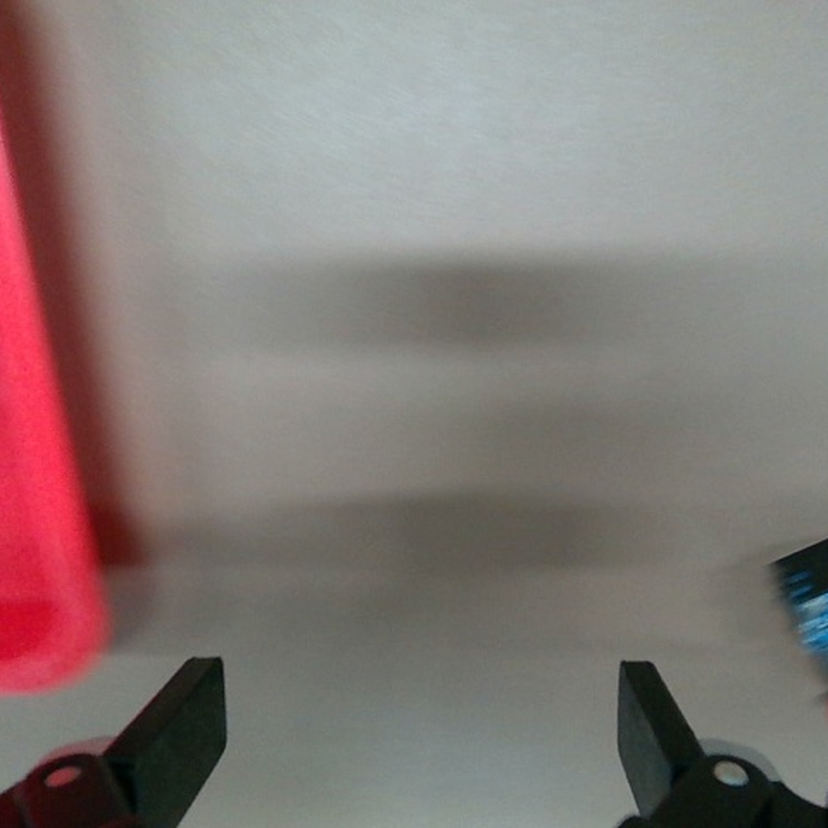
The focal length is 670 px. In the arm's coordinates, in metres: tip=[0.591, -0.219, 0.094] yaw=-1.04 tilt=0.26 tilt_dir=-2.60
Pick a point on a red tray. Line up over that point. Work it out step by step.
Red tray: at (6, 611)
Going straight down, the gripper lands at: (437, 493)
Offset right in the picture ≈ -0.172 m
Offset up in the picture ≈ -0.044 m
Picture right, in the arm's axes = (cos(yaw), sin(yaw)) = (cos(-1.04), sin(-1.04)) = (0.506, -0.862)
Picture up, in the arm's axes = (-sin(yaw), cos(yaw)) = (0.862, 0.506)
Move = offset right * picture right + offset up * picture up = -0.172 * (0.506, -0.862) + (-0.044) * (0.862, 0.506) = (-0.125, 0.126) m
Target = tip + move = (0.591, -0.219) + (-0.125, 0.126) = (0.466, -0.093) m
Length of the move = sqrt((-0.125)^2 + 0.126^2) = 0.177 m
Lined up before moving (within 0.02 m)? 0.177 >= 0.02, so no
